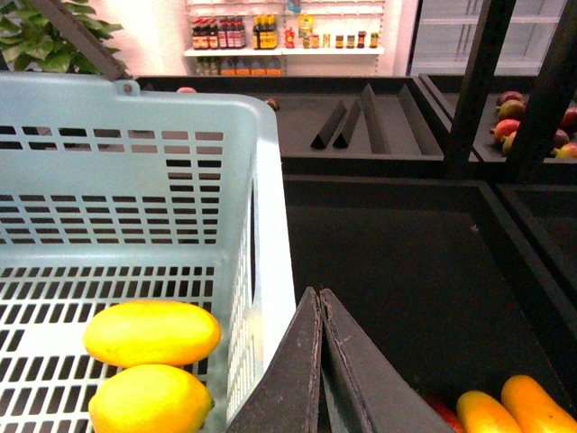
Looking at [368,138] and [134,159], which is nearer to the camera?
[134,159]

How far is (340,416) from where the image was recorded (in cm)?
7.6

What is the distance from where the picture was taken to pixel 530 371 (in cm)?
50.1

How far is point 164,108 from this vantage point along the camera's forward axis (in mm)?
303

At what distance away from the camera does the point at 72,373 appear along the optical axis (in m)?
0.323

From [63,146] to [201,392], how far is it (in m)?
0.244

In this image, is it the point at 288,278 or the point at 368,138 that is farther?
the point at 368,138

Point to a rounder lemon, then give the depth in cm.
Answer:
(149, 400), 26.3 cm

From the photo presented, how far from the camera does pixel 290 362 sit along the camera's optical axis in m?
0.070

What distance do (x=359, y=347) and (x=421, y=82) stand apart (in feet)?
4.747

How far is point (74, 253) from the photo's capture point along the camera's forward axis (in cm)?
40.0

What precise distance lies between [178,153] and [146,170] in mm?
36

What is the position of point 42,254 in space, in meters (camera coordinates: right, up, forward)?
(-0.275, -0.038, 0.397)

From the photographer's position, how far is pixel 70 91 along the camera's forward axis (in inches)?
11.37

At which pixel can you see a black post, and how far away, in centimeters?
(473,81), 68.4 centimeters

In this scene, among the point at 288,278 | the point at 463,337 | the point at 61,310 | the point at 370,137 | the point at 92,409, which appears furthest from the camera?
the point at 370,137

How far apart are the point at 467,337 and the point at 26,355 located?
0.564m

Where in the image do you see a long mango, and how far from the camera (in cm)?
[151, 333], 30.0 cm

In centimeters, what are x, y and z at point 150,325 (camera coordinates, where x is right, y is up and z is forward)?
(-11.7, -8.8, 30.3)

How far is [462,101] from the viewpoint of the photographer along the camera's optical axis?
71.4 centimetres
